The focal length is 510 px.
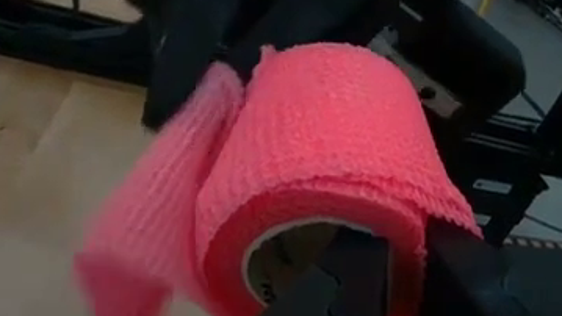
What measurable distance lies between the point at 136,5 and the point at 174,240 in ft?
0.304

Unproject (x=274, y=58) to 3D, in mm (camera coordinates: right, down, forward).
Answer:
(-1, -23, 120)

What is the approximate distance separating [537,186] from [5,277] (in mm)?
478

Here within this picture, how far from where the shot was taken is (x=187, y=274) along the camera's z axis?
99 mm

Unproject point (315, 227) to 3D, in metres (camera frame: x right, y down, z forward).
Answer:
(0.006, 0.012, 0.089)

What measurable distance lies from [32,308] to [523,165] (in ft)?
1.464

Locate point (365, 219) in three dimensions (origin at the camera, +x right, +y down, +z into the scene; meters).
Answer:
(0.014, 0.010, 0.083)

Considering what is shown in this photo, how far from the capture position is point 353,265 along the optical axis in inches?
2.91

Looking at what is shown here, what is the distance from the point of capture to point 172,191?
0.104 meters

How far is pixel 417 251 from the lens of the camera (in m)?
0.085

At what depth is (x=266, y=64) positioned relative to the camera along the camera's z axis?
0.119 metres

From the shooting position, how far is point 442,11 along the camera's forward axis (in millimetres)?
170

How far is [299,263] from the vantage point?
9.3 cm

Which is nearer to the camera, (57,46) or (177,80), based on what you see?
(177,80)

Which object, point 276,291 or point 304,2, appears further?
point 304,2

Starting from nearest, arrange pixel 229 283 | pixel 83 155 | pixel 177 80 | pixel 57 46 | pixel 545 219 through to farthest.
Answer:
pixel 229 283
pixel 177 80
pixel 83 155
pixel 57 46
pixel 545 219

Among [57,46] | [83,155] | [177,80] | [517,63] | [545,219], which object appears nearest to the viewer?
[177,80]

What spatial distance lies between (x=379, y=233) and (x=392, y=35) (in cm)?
10.8

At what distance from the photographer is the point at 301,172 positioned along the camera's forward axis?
8.4cm

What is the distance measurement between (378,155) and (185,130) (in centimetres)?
4.4

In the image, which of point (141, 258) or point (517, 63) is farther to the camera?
point (517, 63)

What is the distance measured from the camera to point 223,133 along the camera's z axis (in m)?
0.113

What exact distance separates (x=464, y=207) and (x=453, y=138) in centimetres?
10.9
